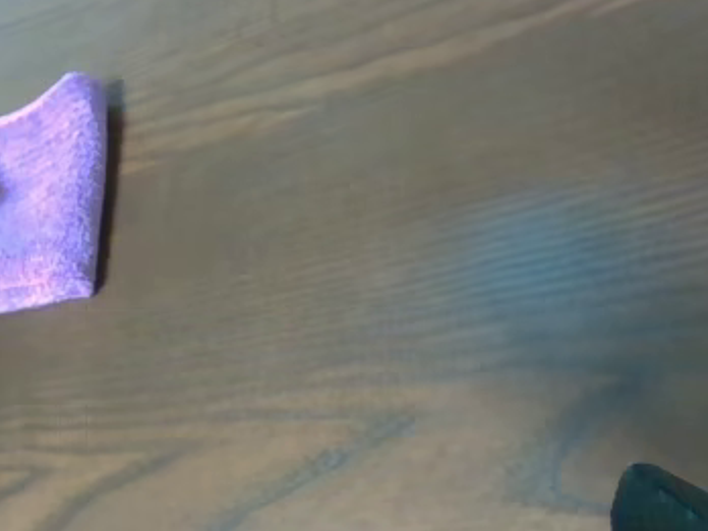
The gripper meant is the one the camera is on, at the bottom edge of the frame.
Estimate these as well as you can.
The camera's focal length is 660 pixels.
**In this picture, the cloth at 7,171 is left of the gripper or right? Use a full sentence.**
In this image, the cloth at 7,171 sits on the gripper's left.

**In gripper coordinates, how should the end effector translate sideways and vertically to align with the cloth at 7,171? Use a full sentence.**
In gripper coordinates, pointing the fingers straight at the cloth at 7,171 calls for a shift of 18.2 cm left and 4.5 cm down.

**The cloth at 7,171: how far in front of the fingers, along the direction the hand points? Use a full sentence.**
Along where the gripper points, the separation between its tips and the cloth at 7,171 is 35.3 cm.

